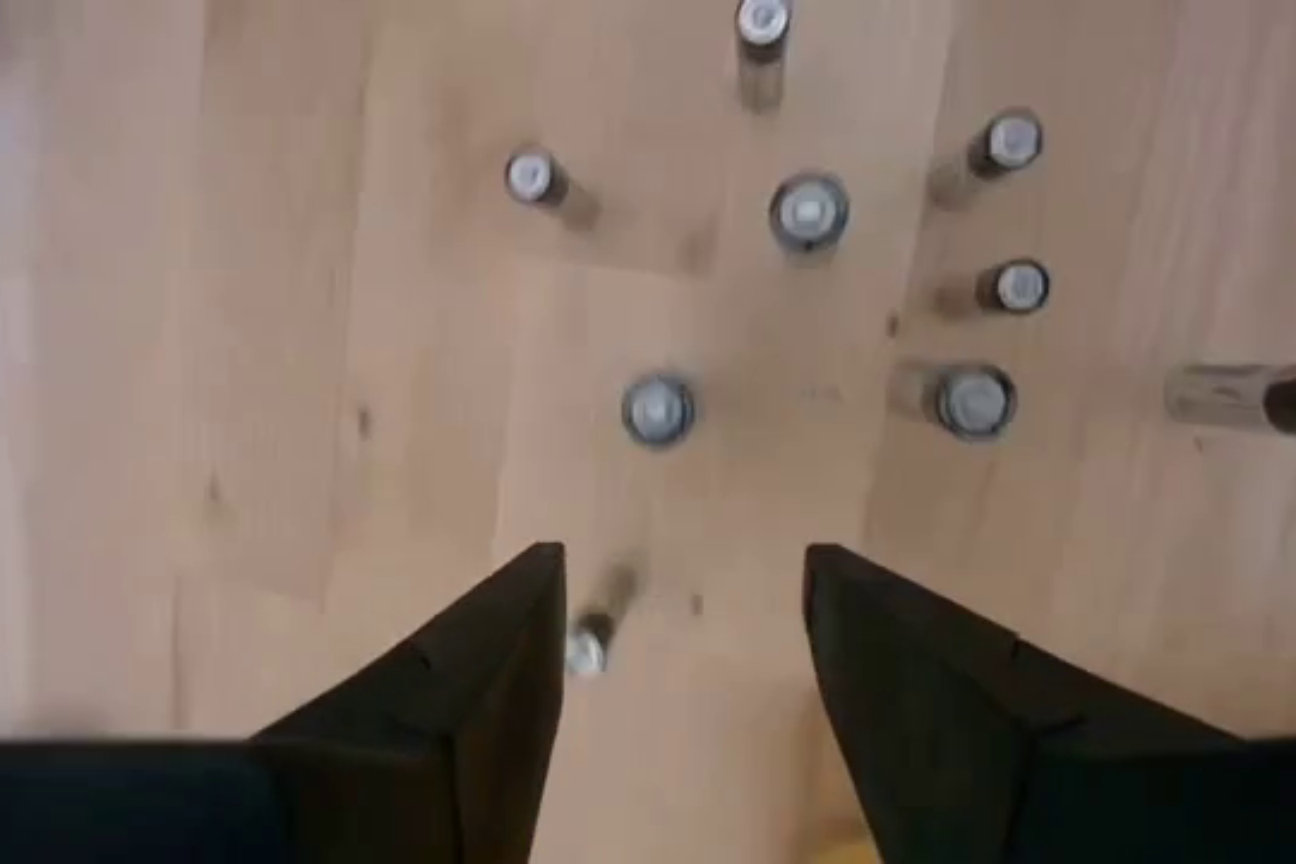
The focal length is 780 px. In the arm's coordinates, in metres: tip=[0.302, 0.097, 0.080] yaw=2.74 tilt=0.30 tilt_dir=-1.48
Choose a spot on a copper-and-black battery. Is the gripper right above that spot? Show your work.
Copper-and-black battery: at (762, 92)
Where the gripper would land: (726, 490)
Gap right in the image ≈ 0.009 m
Gap up in the image ≈ 0.095 m
Image right, in the arm's axes = (cos(yaw), sin(yaw)) = (cos(2.74), sin(2.74)) = (-0.920, 0.391)
Image up, in the arm's axes = (-sin(yaw), cos(yaw)) = (-0.391, -0.920)
Move = gap right · image right + gap up · image up = 0.009 · (-0.920, 0.391) + 0.095 · (-0.391, -0.920) = (-0.045, -0.084) m
New position = tip + move = (0.302, 0.097) + (-0.045, -0.084) = (0.257, 0.013) m
Distance to move = √((-0.045)² + (-0.084)²) = 0.095 m
Lined up (within 0.02 m)? 0.095 ≥ 0.02, so no
